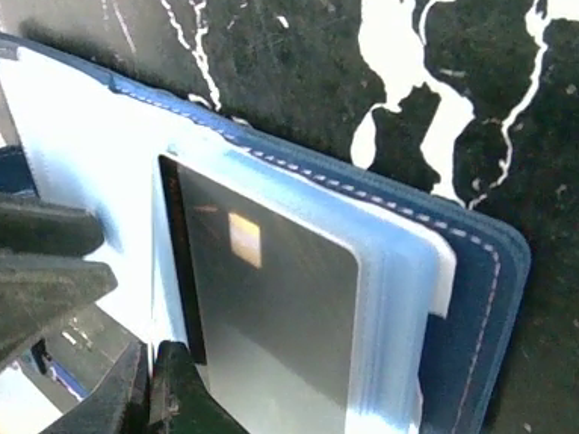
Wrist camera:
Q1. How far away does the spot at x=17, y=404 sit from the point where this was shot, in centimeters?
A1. about 52.1cm

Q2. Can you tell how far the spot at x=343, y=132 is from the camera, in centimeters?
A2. about 11.9cm

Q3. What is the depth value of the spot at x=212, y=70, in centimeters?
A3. about 13.5cm

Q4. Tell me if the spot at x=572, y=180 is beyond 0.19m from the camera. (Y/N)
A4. N

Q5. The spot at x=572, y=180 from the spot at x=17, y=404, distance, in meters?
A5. about 0.530m

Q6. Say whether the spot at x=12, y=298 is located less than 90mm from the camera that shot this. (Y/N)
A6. N

